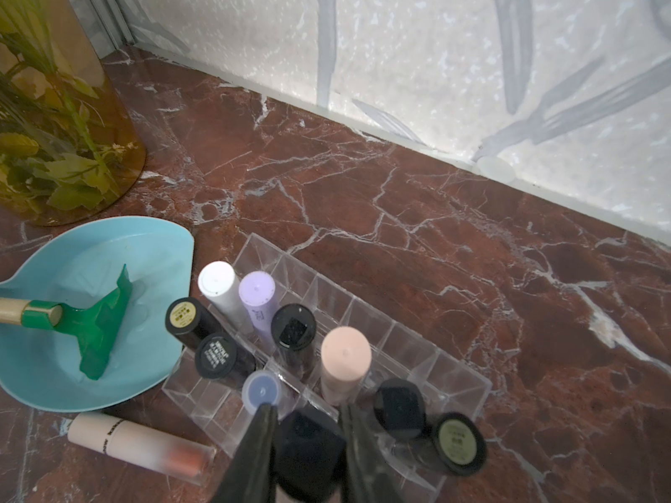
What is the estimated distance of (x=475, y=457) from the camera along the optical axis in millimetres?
103

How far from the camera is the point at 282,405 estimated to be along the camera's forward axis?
0.386ft

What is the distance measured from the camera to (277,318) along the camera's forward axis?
12.3 cm

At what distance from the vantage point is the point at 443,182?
0.983 ft

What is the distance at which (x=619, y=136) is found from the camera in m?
0.272

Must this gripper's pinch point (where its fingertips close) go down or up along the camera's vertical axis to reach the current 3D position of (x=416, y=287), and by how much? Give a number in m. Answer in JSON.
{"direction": "up", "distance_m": 0.023}

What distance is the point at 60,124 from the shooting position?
0.214 metres

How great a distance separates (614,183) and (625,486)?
0.780ft

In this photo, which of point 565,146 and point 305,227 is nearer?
point 305,227

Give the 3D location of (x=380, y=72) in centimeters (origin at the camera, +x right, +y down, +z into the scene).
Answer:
(4.8, -18.6, 32.3)

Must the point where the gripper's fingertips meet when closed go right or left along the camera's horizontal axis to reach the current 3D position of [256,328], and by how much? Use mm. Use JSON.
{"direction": "left", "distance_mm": 31}

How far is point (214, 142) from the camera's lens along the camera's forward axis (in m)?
0.317

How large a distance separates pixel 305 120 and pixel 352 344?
0.298m

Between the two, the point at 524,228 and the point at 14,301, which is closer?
the point at 14,301

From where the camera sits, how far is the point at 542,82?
269 millimetres

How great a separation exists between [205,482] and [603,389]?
271 millimetres

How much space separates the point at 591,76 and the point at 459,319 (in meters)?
0.213

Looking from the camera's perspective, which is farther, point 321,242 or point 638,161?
point 638,161

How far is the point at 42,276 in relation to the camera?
210 mm

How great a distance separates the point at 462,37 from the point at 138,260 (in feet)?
1.136

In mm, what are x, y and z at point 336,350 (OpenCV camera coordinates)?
(0, 34, 105)

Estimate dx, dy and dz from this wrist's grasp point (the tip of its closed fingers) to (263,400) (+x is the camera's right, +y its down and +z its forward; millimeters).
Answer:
(-20, 6, 19)

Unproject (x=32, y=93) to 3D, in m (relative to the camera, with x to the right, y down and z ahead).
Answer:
(-0.232, -0.113, 0.193)

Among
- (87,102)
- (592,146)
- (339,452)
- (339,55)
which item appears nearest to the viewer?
(339,452)

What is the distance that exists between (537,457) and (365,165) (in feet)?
0.834

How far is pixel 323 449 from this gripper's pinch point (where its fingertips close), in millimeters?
24

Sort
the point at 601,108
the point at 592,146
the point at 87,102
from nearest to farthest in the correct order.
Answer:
the point at 87,102 → the point at 601,108 → the point at 592,146
